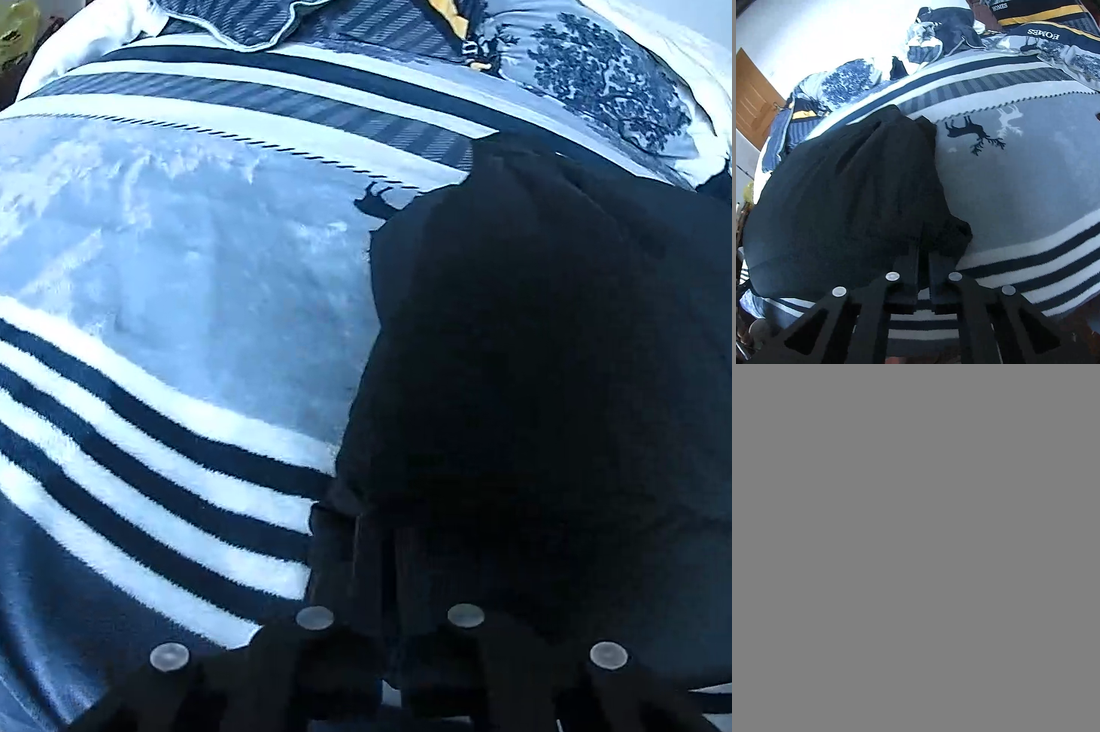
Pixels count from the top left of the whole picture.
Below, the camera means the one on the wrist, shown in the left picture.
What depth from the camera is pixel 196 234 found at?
0.258 metres

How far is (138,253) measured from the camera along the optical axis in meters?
0.240

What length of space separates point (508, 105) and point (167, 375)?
629 millimetres

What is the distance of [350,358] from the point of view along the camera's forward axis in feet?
0.720

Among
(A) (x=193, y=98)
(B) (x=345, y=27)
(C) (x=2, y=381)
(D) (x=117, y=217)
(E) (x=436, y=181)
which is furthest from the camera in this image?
(B) (x=345, y=27)

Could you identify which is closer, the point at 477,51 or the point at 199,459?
the point at 199,459

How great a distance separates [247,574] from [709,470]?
167 millimetres

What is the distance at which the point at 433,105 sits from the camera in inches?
19.98

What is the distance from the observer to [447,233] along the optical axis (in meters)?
0.165

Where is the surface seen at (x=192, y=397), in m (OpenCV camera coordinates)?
(-0.076, 0.013, 0.192)

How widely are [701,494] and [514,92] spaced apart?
77.0cm

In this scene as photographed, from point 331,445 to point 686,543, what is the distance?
14.3 cm

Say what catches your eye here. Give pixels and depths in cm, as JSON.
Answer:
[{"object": "dark garment", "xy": [602, 371], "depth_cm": 13.0}, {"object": "striped blanket", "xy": [91, 311], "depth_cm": 20.9}]

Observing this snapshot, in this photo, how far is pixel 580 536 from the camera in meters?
0.121

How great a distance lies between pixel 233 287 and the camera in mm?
236

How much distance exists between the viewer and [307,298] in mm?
240

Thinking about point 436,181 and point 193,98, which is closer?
point 436,181

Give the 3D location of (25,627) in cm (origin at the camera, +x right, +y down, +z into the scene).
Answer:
(-12.4, 8.9, 11.2)
